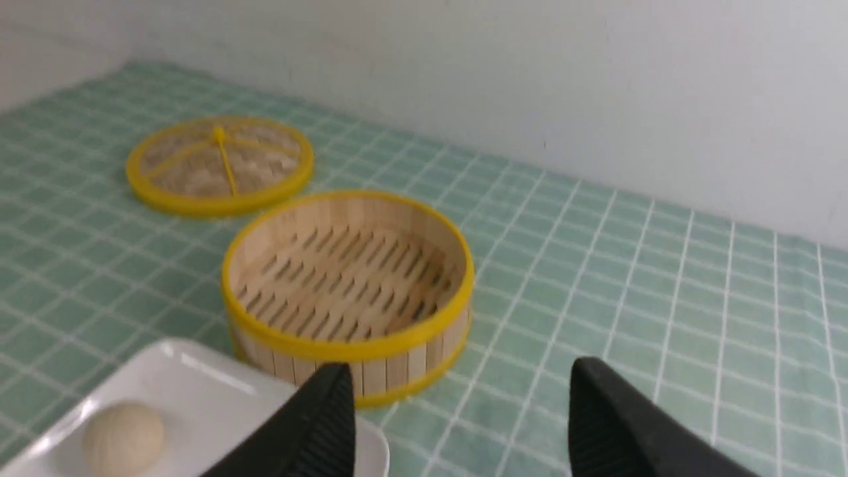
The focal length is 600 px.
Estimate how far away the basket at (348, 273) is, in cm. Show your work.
Actual size ≈ 22.7 cm
Opposite edges: (228, 249), (467, 331)
Size in pixels = √((467 - 228)² + (331 - 249)²) = 253 px
Distance = focal length × actual size / size in pixels = 600 × 22.7 / 253 = 53.8 cm
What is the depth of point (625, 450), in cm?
8.8
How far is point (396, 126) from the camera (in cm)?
88.9
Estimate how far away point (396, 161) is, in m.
0.816
